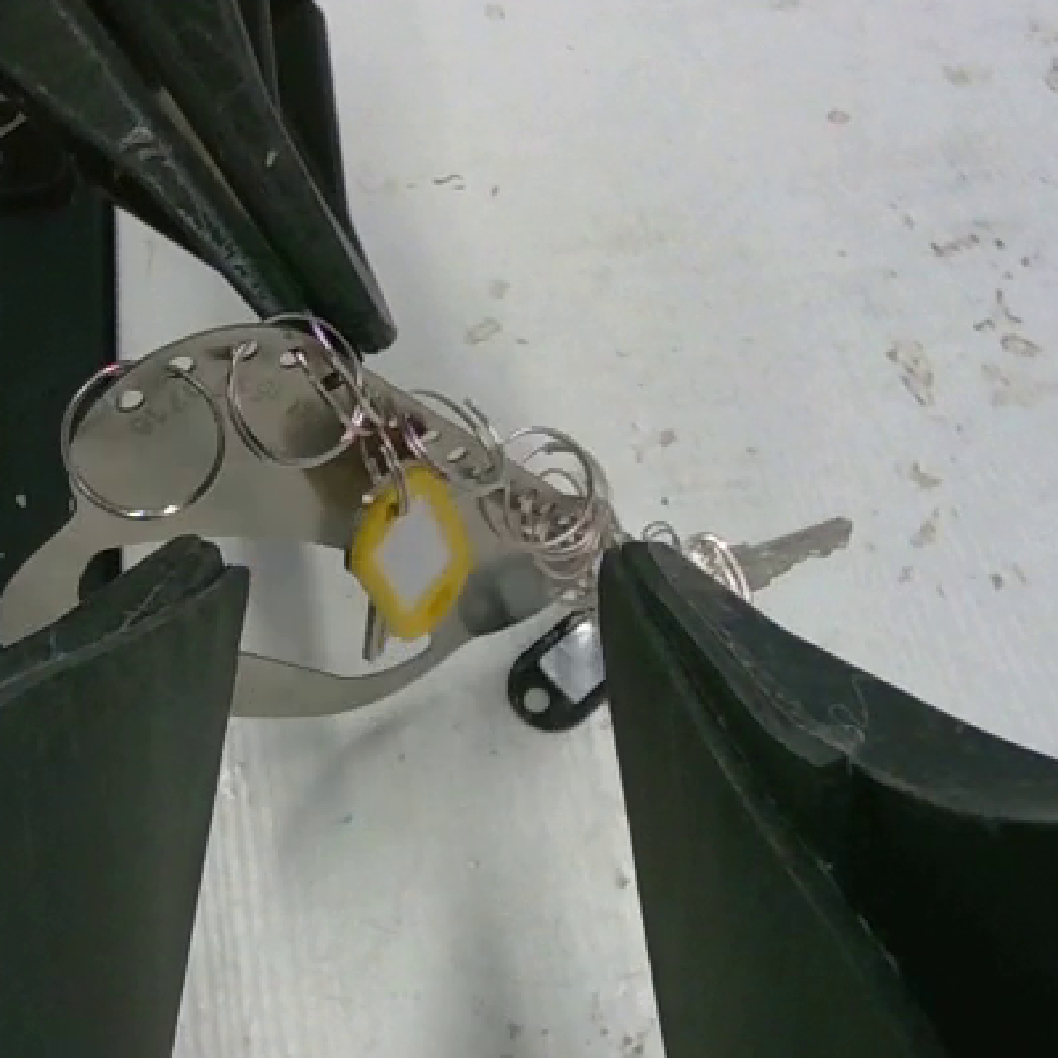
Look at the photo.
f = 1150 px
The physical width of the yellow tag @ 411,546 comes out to 1.9 cm.
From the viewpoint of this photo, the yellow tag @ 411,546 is 18.7 cm away.
